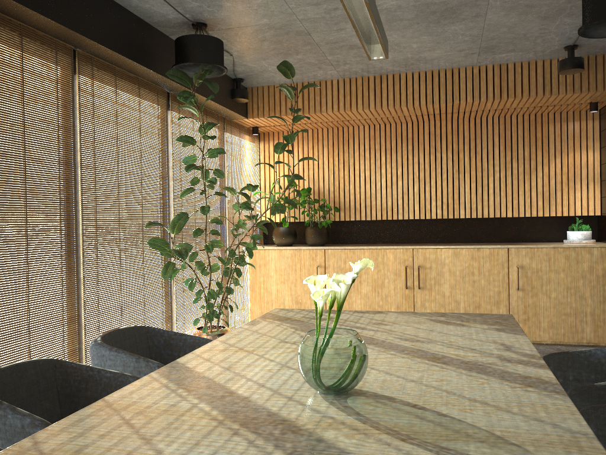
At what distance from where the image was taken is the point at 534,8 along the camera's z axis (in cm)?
469

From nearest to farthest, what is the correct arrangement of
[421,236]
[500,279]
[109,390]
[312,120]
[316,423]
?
[316,423], [109,390], [500,279], [312,120], [421,236]

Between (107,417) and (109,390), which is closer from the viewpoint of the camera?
(107,417)

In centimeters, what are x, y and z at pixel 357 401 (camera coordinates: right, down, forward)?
(21, 68, 203)

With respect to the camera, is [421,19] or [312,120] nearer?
[421,19]

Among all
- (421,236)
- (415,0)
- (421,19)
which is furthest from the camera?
(421,236)

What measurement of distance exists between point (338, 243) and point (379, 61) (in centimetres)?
307

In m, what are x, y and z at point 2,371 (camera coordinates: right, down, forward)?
(-1.47, 0.70, 2.56)

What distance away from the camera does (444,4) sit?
4561mm

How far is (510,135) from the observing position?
24.2 ft

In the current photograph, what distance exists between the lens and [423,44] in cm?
558

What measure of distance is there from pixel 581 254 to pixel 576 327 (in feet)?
3.04

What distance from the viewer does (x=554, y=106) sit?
6906 millimetres

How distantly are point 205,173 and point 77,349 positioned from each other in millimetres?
2209

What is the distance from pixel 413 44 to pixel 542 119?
2805mm

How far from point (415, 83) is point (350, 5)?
12.4 feet

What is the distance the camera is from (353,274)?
216cm

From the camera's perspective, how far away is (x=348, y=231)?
27.0ft

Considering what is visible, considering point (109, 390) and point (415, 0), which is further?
point (415, 0)

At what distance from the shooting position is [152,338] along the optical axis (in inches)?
145

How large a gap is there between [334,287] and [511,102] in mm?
5305

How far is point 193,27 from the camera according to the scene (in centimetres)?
490

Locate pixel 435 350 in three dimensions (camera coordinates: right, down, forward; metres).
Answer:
(0.71, 0.66, 2.81)
